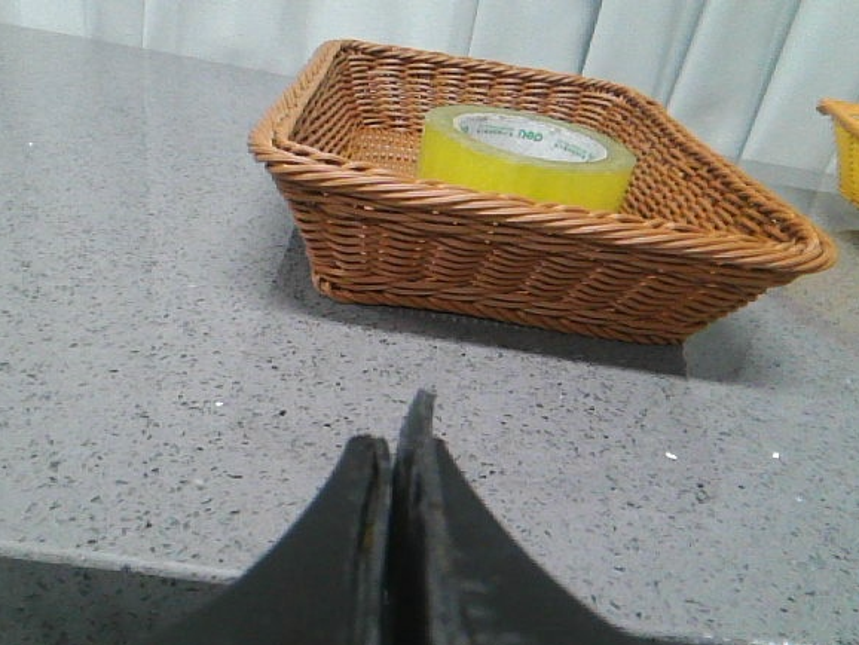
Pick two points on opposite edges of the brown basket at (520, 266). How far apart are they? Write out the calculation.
Real size ≈ 23.4 cm
Edges: (256, 158), (828, 237)
Size in pixels = √((828 − 256)² + (237 − 158)²) = 577 px
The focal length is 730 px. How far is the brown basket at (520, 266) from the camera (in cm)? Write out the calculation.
Distance from the camera = focal length × real size ÷ size in pixels = 730 × 23.4 ÷ 577 = 29.6 cm
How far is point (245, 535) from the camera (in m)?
0.194
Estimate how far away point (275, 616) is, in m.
0.067
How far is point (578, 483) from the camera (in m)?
0.238
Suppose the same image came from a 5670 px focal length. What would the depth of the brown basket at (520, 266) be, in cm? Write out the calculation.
Distance from the camera = focal length × real size ÷ size in pixels = 5670 × 23.4 ÷ 577 = 229.9 cm
